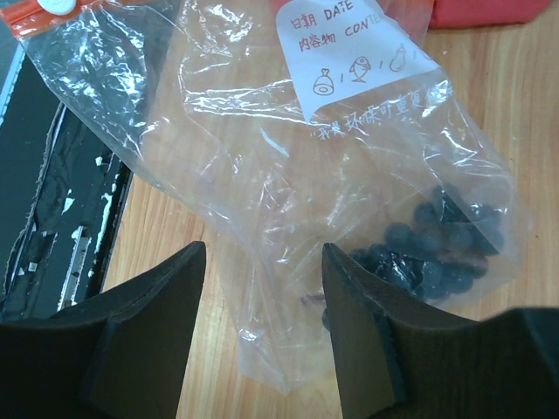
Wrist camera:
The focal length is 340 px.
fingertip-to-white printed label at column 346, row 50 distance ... 10 centimetres
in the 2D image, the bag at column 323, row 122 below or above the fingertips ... Above
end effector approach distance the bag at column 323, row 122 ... 15 centimetres
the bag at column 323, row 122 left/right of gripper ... Right
